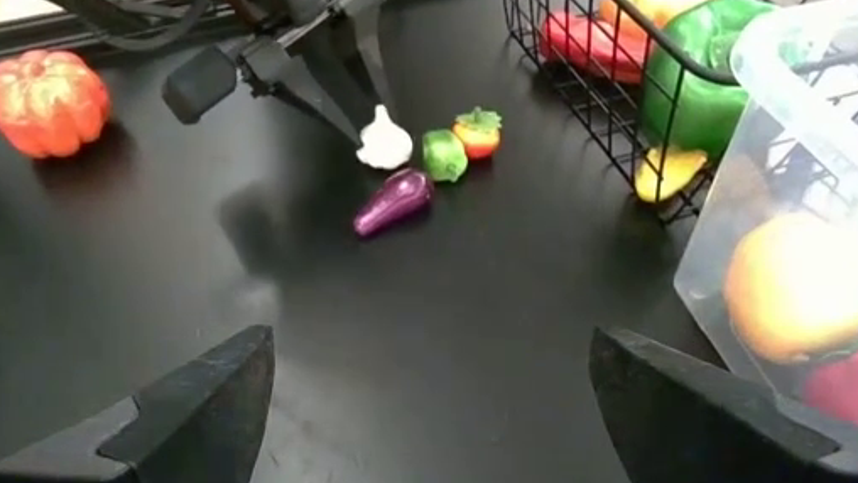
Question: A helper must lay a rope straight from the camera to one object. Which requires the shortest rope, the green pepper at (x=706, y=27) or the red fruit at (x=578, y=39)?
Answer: the green pepper

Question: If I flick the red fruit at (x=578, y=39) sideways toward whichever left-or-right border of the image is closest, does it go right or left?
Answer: right

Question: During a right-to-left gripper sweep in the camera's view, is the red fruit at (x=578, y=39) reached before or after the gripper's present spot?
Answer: before

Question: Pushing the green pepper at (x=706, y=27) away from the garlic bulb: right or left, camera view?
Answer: right

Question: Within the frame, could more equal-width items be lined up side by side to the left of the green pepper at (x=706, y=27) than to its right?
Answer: yes

